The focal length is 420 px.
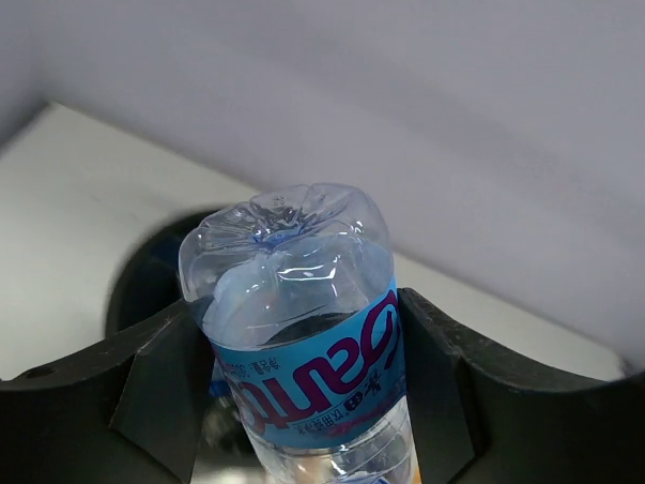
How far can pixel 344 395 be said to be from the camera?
0.362 ft

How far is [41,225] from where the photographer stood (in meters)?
0.514

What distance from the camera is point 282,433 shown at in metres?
0.116

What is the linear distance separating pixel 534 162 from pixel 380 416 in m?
0.539

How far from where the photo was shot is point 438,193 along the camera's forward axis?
0.634 meters

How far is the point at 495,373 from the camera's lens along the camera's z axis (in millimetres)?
72

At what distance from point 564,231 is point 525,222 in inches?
2.40

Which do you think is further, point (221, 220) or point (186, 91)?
point (186, 91)

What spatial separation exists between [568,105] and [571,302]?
0.416 m

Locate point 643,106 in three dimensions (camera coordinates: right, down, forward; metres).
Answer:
(0.371, -0.156, 0.480)

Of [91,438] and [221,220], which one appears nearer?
[91,438]

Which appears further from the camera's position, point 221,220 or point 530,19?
point 530,19

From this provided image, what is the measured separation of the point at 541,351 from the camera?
755mm

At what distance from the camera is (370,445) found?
0.421 ft

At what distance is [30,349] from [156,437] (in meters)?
0.447

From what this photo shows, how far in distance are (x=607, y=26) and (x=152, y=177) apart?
23.25 inches

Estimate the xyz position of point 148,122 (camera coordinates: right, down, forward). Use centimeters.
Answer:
(-26.4, -18.0, 63.4)

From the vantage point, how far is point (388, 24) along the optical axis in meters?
0.468

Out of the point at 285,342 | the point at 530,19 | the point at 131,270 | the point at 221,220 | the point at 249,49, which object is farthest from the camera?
the point at 249,49

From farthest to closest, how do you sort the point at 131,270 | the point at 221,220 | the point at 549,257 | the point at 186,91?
the point at 549,257 → the point at 186,91 → the point at 131,270 → the point at 221,220

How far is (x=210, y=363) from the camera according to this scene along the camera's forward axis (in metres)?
0.132

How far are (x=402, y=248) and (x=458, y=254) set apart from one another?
96 mm

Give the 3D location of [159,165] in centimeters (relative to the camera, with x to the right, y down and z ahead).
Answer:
(-24.7, -11.6, 63.6)
